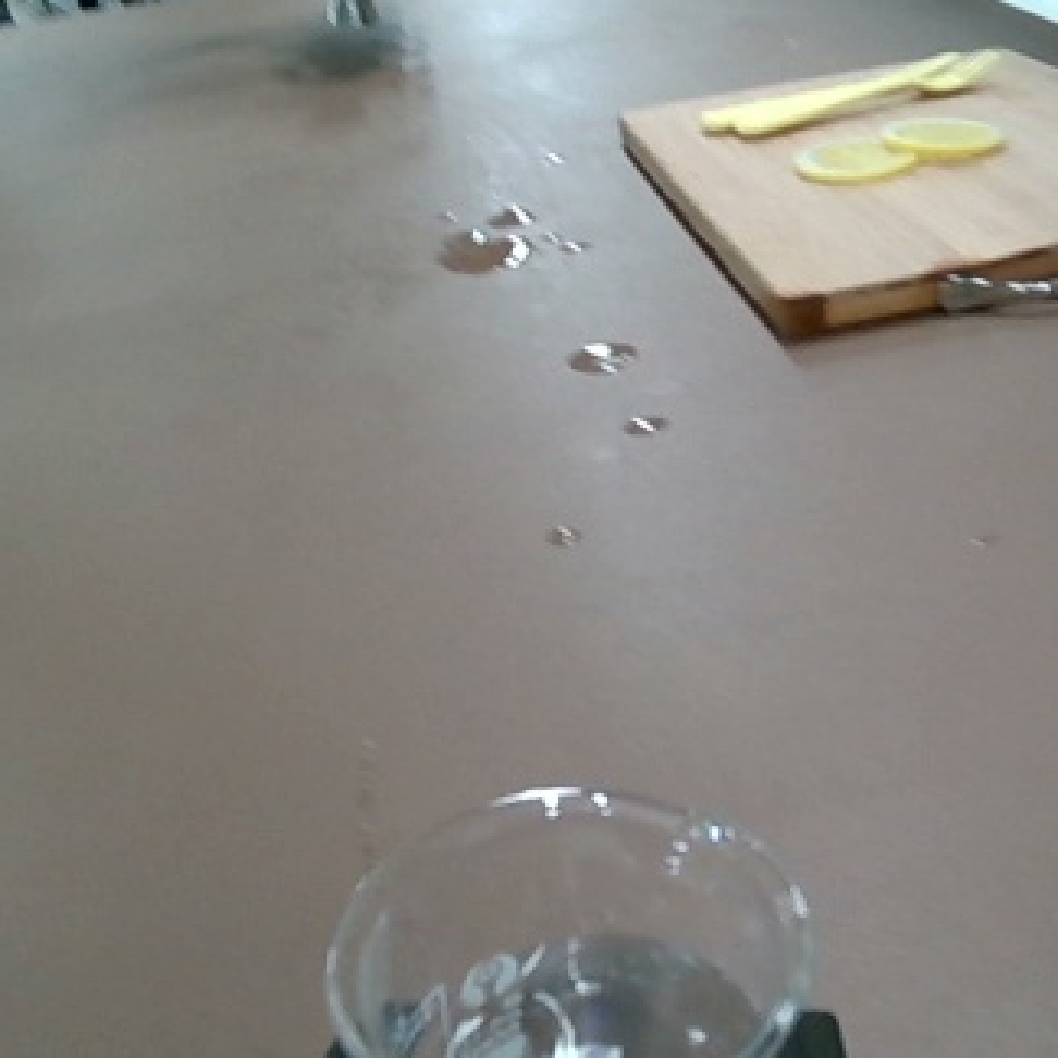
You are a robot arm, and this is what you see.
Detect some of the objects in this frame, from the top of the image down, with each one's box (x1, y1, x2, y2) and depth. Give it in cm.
1. yellow tongs: [699, 49, 996, 137], 69.9 cm
2. yellow lemon slice: [882, 118, 1006, 160], 59.3 cm
3. yellow lemon slice: [794, 137, 918, 183], 58.4 cm

